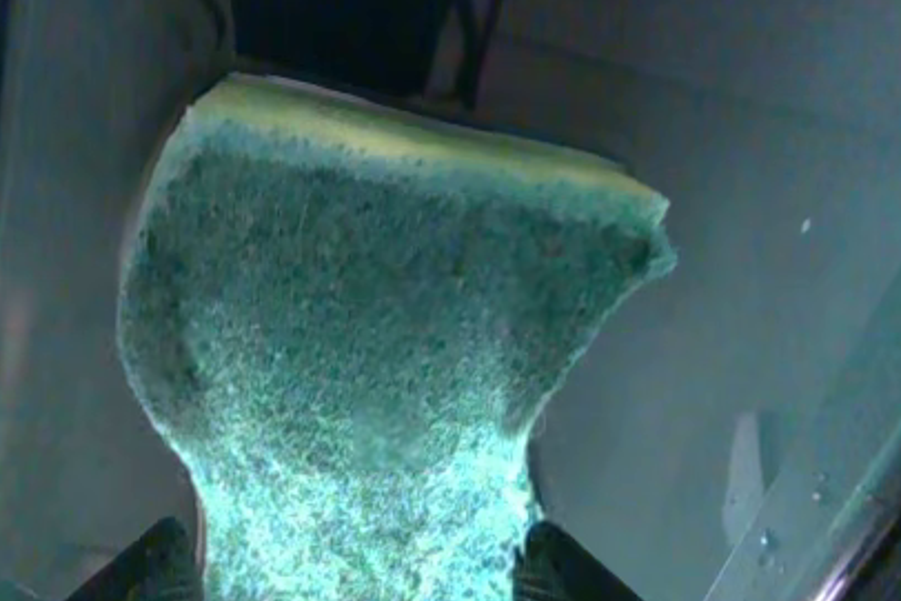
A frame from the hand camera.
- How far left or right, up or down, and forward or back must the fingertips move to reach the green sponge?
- Right by 0.4 cm, up by 3.6 cm, forward by 1.3 cm.
